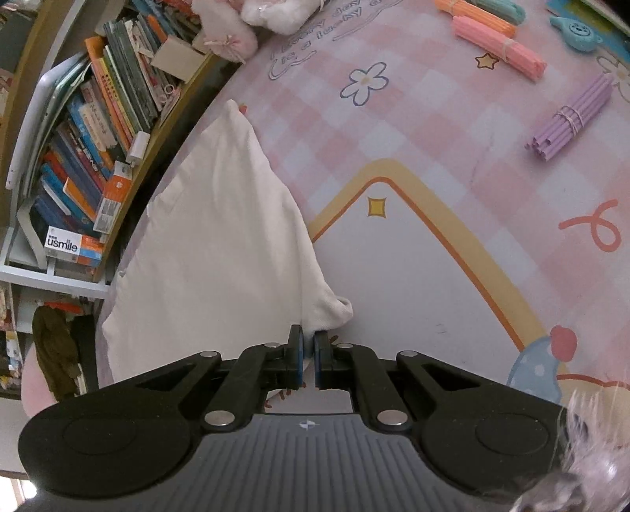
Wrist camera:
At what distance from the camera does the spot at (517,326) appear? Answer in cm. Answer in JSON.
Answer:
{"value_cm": 10.6}
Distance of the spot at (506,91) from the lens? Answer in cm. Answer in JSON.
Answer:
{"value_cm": 11.9}
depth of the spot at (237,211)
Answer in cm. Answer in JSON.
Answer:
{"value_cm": 23.6}
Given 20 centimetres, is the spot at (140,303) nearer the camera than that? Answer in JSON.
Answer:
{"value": false}
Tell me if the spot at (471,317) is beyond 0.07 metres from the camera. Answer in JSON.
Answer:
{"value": true}
